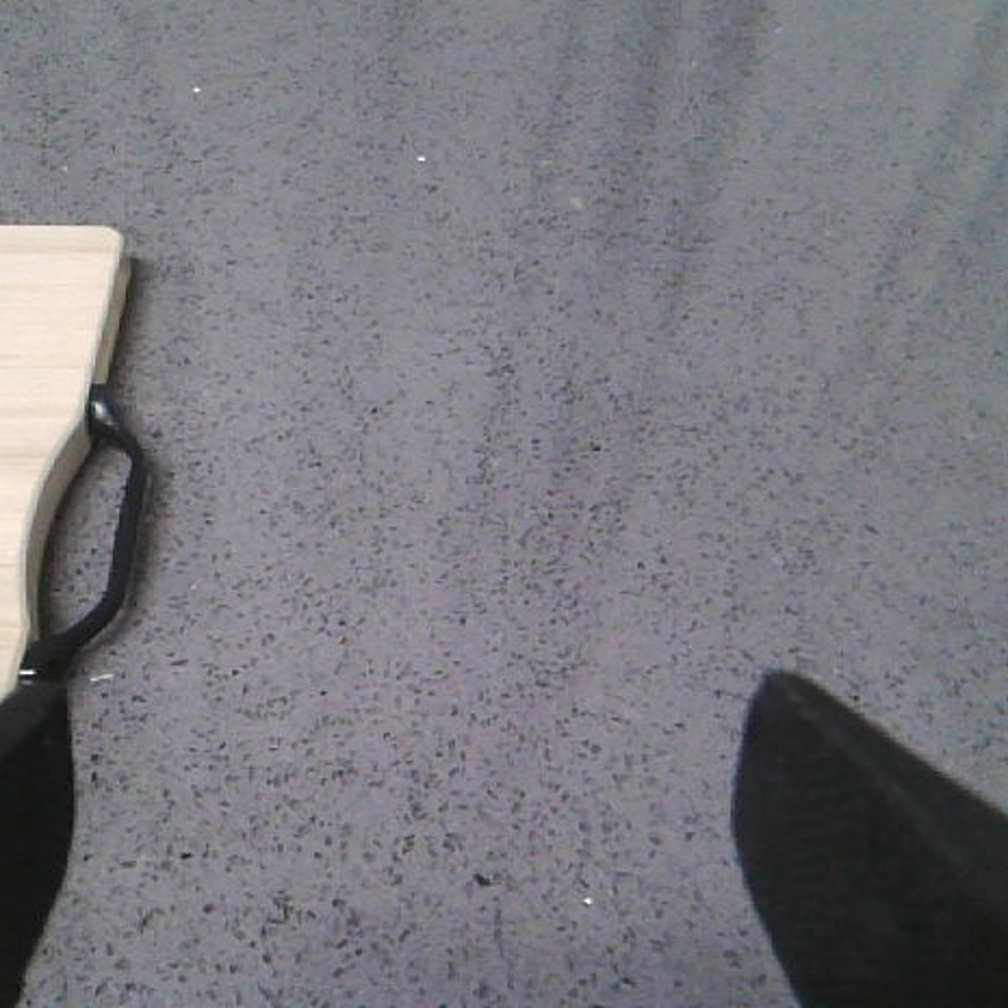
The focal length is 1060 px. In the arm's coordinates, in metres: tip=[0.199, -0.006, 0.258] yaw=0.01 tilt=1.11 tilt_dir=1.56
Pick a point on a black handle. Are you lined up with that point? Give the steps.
Black handle: pixel (50, 655)
Spot straight below the gripper: below the picture
Error right in the picture: about -0.091 m
Error up in the picture: about 0.099 m
Picture right, in the arm's axes = (cos(yaw), sin(yaw)) = (cos(0.01), sin(0.01)) = (1.000, 0.010)
Picture up, in the arm's axes = (-sin(yaw), cos(yaw)) = (-0.010, 1.000)
Move = error right * picture right + error up * picture up = -0.091 * (1.000, 0.010) + 0.099 * (-0.010, 1.000) = (-0.092, 0.098) m
Target = tip + move = (0.199, -0.006) + (-0.092, 0.098) = (0.107, 0.092) m
Length of the move = sqrt((-0.092)^2 + 0.098^2) = 0.134 m
Lined up (within 0.02 m)? 0.134 >= 0.02, so no
